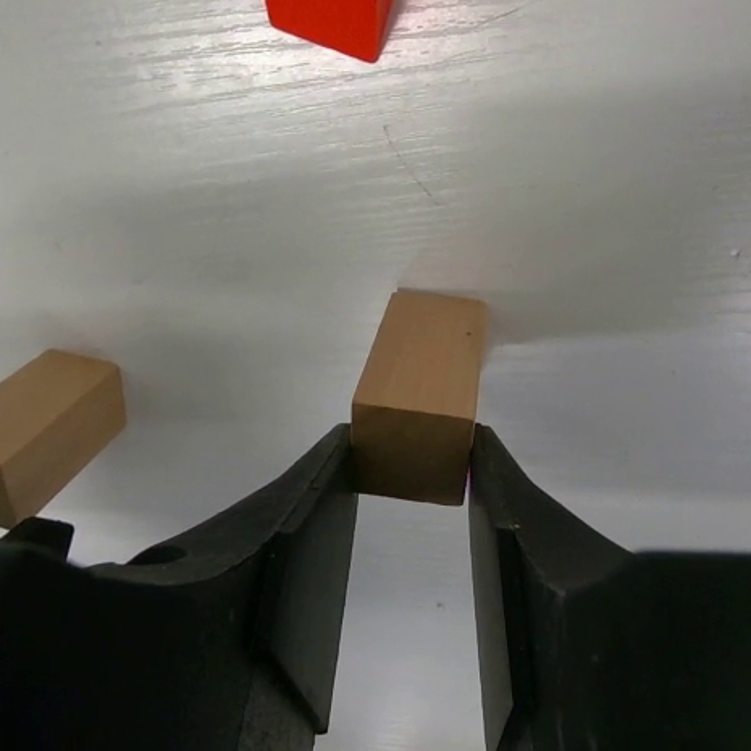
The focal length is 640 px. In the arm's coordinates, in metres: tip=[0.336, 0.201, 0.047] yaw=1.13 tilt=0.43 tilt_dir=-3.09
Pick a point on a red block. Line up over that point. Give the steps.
Red block: pixel (330, 12)
Spot straight below the gripper: (412, 440)
Error right in the picture ≈ -0.021 m
Error up in the picture ≈ 0.090 m
Picture right, in the arm's axes = (cos(yaw), sin(yaw)) = (cos(1.13), sin(1.13)) = (0.427, 0.904)
Picture up, in the arm's axes = (-sin(yaw), cos(yaw)) = (-0.904, 0.427)
Move = error right × picture right + error up × picture up = -0.021 × (0.427, 0.904) + 0.090 × (-0.904, 0.427) = (-0.090, 0.019) m
Target = tip + move = (0.336, 0.201) + (-0.090, 0.019) = (0.246, 0.220) m
Length of the move = √((-0.090)² + 0.019²) = 0.092 m
Lined up to begin with (within 0.02 m)? 0.092 ≥ 0.02, so no
